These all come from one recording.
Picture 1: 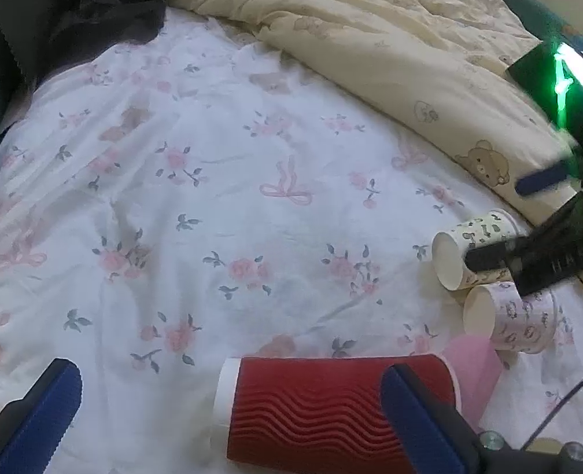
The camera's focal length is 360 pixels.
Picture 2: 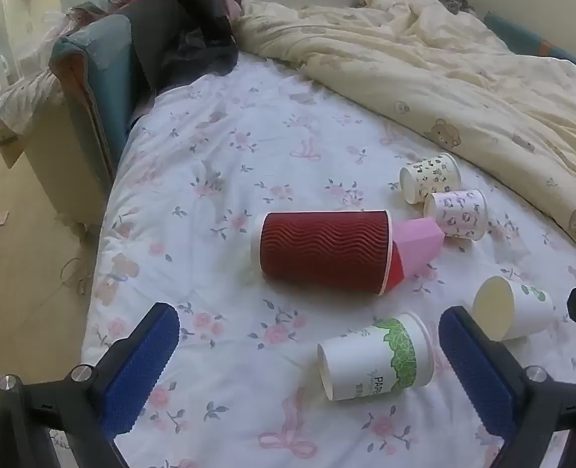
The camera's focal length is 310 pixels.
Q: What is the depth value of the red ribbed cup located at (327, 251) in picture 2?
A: 27.7cm
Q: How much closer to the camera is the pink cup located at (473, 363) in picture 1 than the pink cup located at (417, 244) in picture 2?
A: 8.7cm
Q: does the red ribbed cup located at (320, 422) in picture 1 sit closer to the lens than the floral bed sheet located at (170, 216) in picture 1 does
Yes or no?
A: Yes
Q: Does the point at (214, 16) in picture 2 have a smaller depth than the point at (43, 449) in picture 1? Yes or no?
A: No
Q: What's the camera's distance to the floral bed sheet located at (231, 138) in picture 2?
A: 48.1cm
